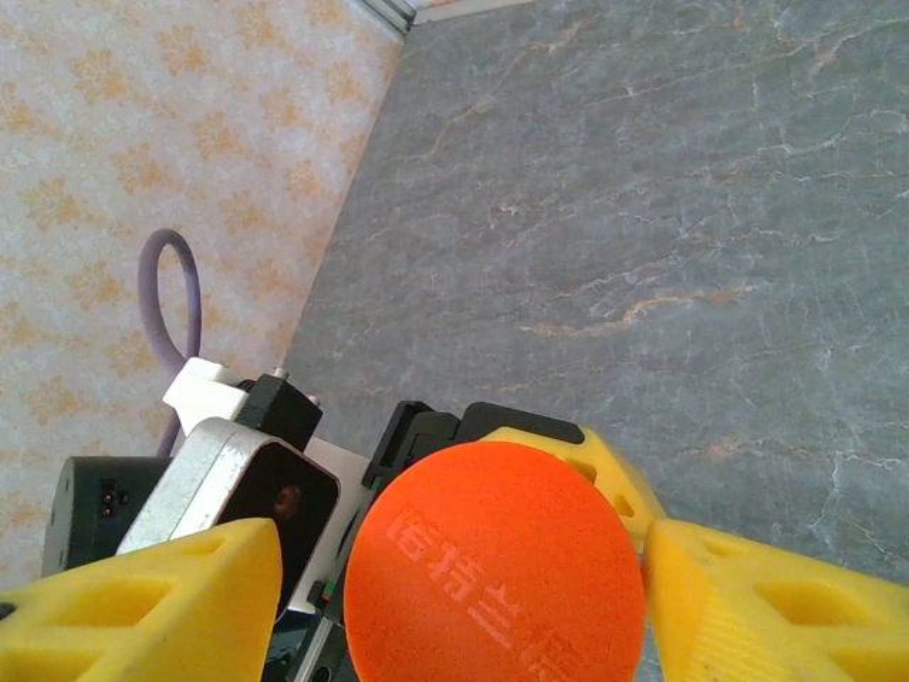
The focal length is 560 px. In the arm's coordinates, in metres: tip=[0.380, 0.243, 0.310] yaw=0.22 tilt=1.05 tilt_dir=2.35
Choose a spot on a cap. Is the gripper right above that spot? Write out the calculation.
Cap: pixel (494, 567)
Going straight down, the gripper lands at: (462, 545)
Error right in the image: about 0.004 m
Error up in the image: about -0.004 m
Image right, in the arm's axes = (cos(yaw), sin(yaw)) = (cos(0.22), sin(0.22)) = (0.976, 0.218)
Image up, in the arm's axes = (-sin(yaw), cos(yaw)) = (-0.218, 0.976)
Move = error right * image right + error up * image up = 0.004 * (0.976, 0.218) + (-0.004) * (-0.218, 0.976) = (0.005, -0.003) m
Target = tip + move = (0.380, 0.243) + (0.005, -0.003) = (0.385, 0.240) m
Length of the move = sqrt(0.005^2 + (-0.003)^2) = 0.006 m
Lined up (within 0.02 m)? 0.006 < 0.02, so yes
